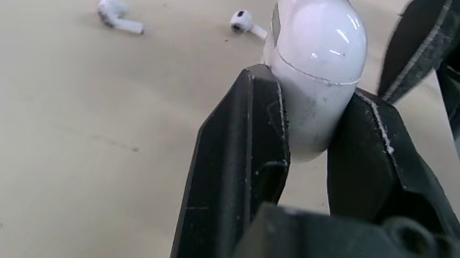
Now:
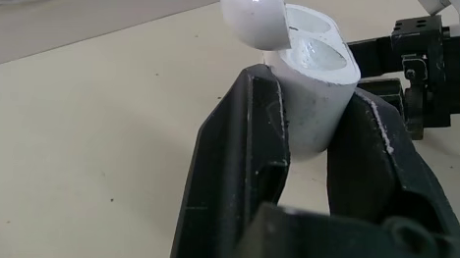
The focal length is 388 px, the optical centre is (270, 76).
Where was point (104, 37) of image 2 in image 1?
out of view
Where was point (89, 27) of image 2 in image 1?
out of view
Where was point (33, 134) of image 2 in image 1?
out of view
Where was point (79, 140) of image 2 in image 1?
out of view
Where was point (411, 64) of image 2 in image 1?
moved
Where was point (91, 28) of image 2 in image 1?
out of view
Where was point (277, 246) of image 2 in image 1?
on the gripper
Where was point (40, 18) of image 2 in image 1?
out of view
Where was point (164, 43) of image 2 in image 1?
out of view
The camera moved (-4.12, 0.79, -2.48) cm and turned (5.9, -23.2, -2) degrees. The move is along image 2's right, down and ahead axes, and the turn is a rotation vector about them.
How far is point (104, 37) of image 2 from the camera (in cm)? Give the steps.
Same point in image 1: out of view, so can't triangulate
Depth ~ 31.1 cm
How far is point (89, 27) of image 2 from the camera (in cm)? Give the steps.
Same point in image 1: out of view, so can't triangulate
Depth ~ 32.1 cm
